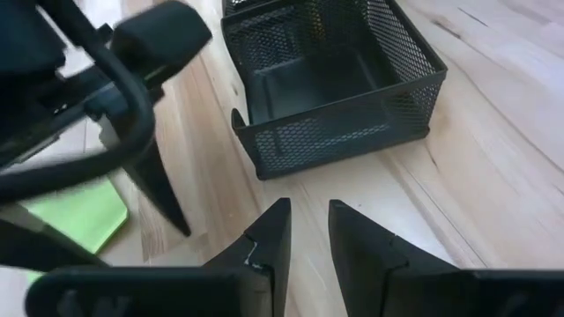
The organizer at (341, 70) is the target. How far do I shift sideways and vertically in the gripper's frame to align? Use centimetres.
3.2 to the right, then 4.4 up
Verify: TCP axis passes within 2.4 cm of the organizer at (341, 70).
No
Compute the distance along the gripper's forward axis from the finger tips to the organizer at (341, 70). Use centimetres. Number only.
12.9
